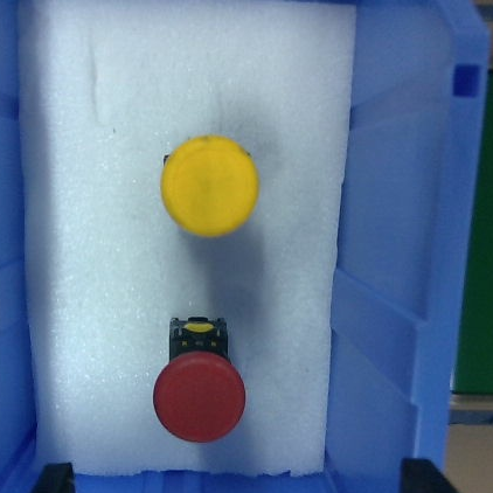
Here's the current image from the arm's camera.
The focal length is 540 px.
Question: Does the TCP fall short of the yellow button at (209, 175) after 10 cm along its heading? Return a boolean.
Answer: False

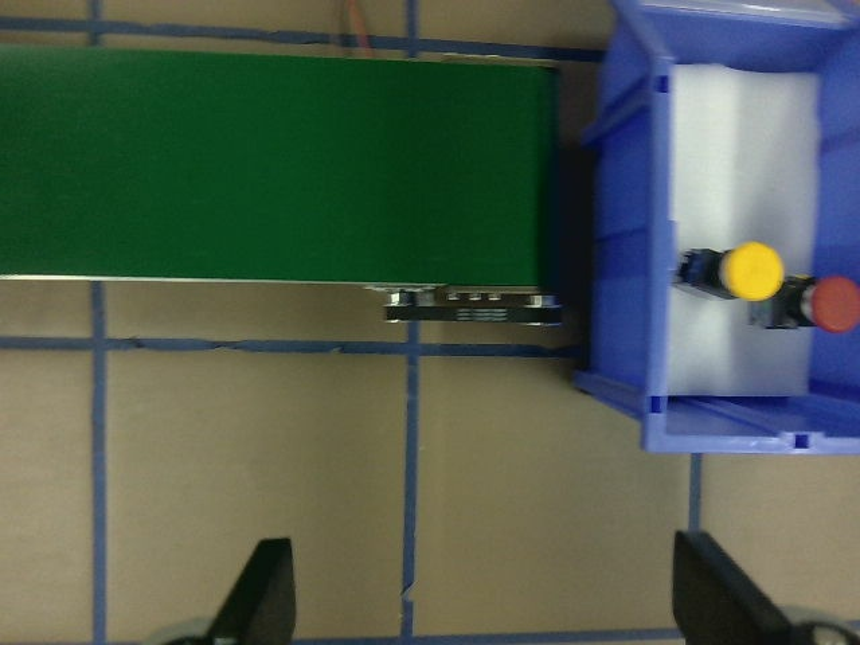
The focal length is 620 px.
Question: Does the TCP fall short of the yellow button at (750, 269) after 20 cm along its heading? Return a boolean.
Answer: True

